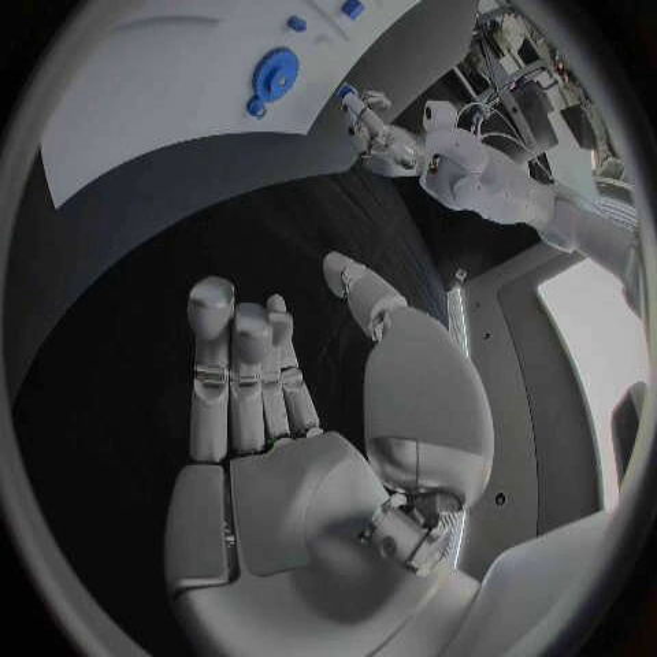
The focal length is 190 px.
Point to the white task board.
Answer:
[151, 96]

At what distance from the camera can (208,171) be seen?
204 mm

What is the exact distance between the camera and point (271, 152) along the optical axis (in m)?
0.282

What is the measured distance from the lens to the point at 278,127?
23.0 cm

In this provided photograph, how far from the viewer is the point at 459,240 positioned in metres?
2.484

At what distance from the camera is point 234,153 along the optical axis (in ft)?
0.711

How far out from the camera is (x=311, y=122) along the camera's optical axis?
269 millimetres

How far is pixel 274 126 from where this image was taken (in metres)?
0.221

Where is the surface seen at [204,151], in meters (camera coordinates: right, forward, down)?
(-0.154, 0.168, -0.184)

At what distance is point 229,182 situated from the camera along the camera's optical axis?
26.7 cm
